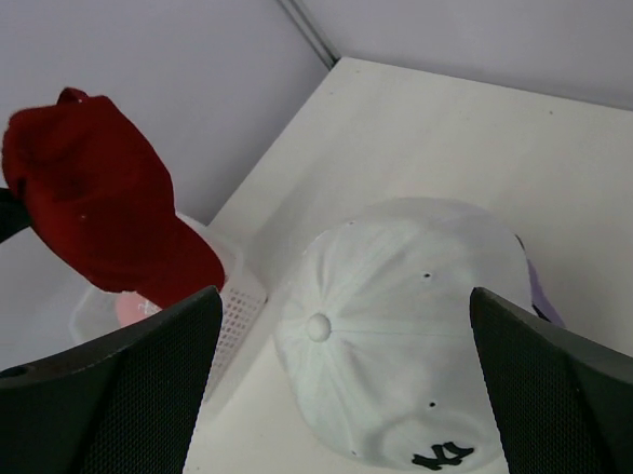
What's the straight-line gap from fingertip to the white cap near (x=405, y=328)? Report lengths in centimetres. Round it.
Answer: About 10 cm
